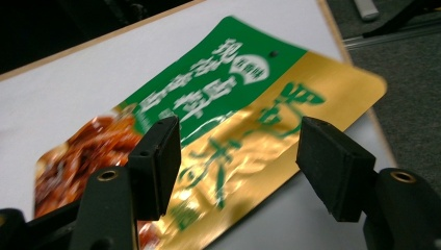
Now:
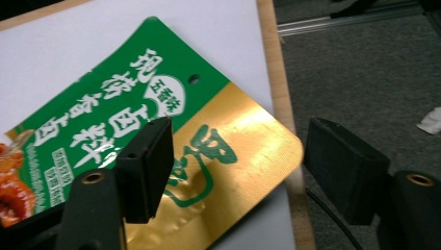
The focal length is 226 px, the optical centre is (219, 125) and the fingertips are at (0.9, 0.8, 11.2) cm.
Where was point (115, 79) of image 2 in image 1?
[202, 63]
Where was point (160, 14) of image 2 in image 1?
[235, 15]
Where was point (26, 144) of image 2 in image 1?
[134, 111]
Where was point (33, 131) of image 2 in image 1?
[137, 104]
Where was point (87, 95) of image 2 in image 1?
[179, 75]
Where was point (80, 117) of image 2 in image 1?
[177, 89]
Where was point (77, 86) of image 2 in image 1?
[169, 71]
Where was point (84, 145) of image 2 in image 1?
[185, 107]
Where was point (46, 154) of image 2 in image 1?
[153, 116]
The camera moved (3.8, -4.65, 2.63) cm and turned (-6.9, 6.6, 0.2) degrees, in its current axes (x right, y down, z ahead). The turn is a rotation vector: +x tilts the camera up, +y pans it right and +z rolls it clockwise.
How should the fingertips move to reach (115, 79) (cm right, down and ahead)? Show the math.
In image 1: (202, 63)
Lens distortion: small
Corrected for the turn = (202, 63) rotated by (6.9, -6.6, -0.2) degrees = (174, 31)
Parallax in x = 174 - 115 = 59 px
Pixels from centre = 174 - 219 = -45 px
Depth = (focal length × move right - pixels from centre × move ahead) / parallax = (226 × 3.8 - (-45) × 2.63) / 59 = (858.8 - (-118.35)) / 59 = 977.15 / 59 = 16.6 cm
Right of the camera = (x - centre x) × depth / focal length = (115 - 219) × 16.6 / 226 = -7.6 cm
Down from the camera = (y - centre y) × depth / focal length = (79 - 125) × 16.6 / 226 = -3.4 cm
From the fingertips = (right, down, depth) - fingertips = (-7.6, -3.4, 16.6) - (0.9, 0.8, 11.2) = (-8.5, -4.2, 5.4) cm
Between the fingers? no
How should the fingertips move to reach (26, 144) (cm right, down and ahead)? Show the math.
In image 1: (134, 111)
Lens distortion: small
Corrected for the turn = (134, 111) rotated by (6.9, -6.6, -0.2) degrees = (101, 82)
Parallax in x = 101 - 26 = 75 px
Pixels from centre = 101 - 219 = -118 px
Depth = (focal length × move right - pixels from centre × move ahead) / parallax = (226 × 3.8 - (-118) × 2.63) / 75 = (858.8 - (-310.34)) / 75 = 1169.14 / 75 = 15.6 cm
Right of the camera ≈ -13.5 cm
Down from the camera ≈ 1.3 cm
From the fingertips = (right, down, depth) - fingertips = (-13.5, 1.3, 15.6) - (0.9, 0.8, 11.2) = (-14.4, 0.5, 4.4) cm
Between the fingers? no
